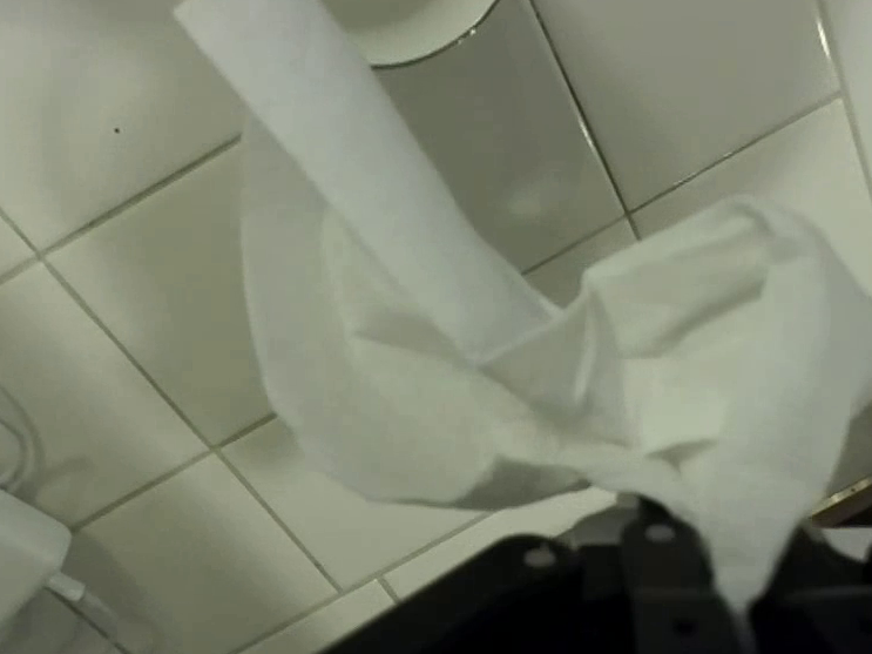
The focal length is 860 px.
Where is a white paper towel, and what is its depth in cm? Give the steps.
Position in the image: (467, 397)
Endpoints: (243, 193), (829, 476)
Apparent size = √((829 − 243)² + (476 − 193)²) = 651 px
Physical size ≈ 12.1 cm
Distance from the camera = focal length × physical size ÷ apparent size = 860 × 12.1 ÷ 651 = 16.0 cm
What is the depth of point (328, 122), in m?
0.154
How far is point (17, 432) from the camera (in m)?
0.383
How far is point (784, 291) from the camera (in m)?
0.154
